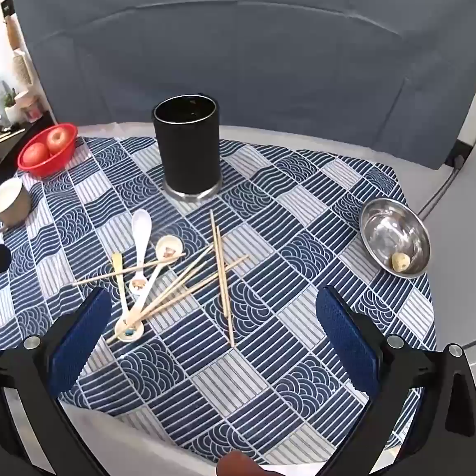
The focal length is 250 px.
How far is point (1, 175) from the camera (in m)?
0.506
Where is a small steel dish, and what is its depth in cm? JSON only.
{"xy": [390, 227], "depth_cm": 38.7}
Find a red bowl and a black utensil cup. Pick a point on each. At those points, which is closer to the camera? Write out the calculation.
Red bowl: pixel (59, 160), depth ≈ 50.8 cm
Black utensil cup: pixel (180, 155), depth ≈ 38.1 cm
Compare the depths: 38.1 < 50.8
Closer: black utensil cup
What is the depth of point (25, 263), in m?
0.388
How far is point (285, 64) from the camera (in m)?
0.422
